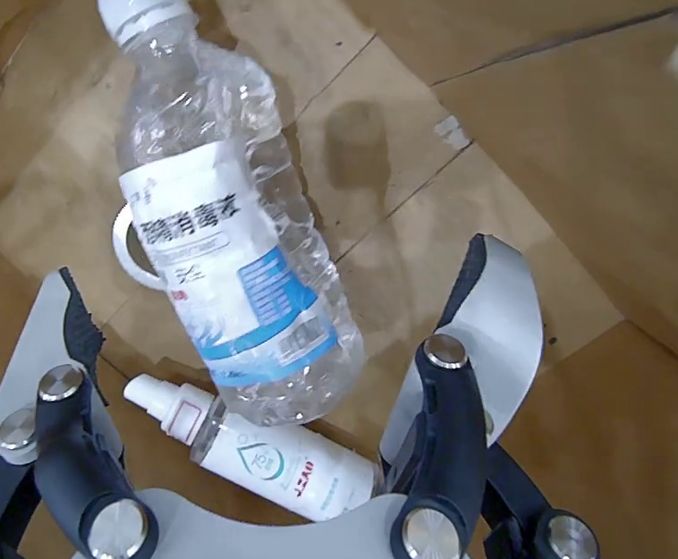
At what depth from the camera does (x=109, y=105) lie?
186 millimetres

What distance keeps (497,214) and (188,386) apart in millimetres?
179

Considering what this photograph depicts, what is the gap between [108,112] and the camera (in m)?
0.187

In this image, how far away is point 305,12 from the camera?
0.171 meters

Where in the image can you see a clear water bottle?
[225, 214]

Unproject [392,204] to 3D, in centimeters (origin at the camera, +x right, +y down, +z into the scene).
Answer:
(2.3, -3.5, 20.3)

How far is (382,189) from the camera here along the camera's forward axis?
0.658 feet

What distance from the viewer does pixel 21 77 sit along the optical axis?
0.590 ft

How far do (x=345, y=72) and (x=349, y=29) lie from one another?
18 millimetres

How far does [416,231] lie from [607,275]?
8.2cm

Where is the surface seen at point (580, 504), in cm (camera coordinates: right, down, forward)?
(8.9, 8.4, 17.0)

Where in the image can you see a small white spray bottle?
(269,453)

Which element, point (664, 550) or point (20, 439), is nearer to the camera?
point (20, 439)

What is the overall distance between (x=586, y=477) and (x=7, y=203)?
296mm

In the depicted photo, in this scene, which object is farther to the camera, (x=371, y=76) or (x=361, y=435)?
(x=361, y=435)

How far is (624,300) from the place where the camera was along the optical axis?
0.638 ft

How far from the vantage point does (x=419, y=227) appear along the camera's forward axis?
0.680 feet

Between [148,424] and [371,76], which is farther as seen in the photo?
[148,424]

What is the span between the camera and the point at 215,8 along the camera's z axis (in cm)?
17.0
